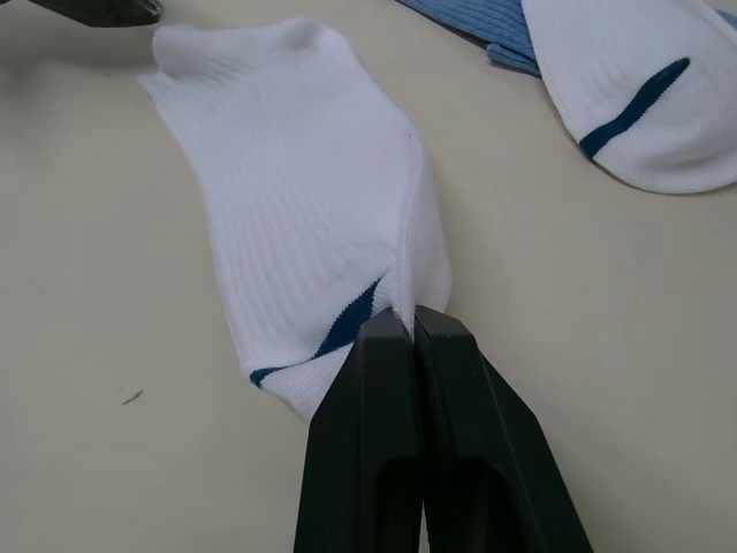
From this vantage point, how far off is pixel [251, 213]? Give it in cm. Leave out the unit.
15.2
Compute the depth of pixel [541, 152] in camera coordinates. Give it in cm. Leave out the unit.
16.6
Is pixel [230, 116] nearer to the camera than pixel [683, 110], or the other way round?
pixel [683, 110]
Between pixel [683, 110] and pixel [251, 213], how far is it? Give it in cm. Leave out the unit.
15.2
Is pixel [396, 83] further away from the camera than pixel [218, 180]?
yes
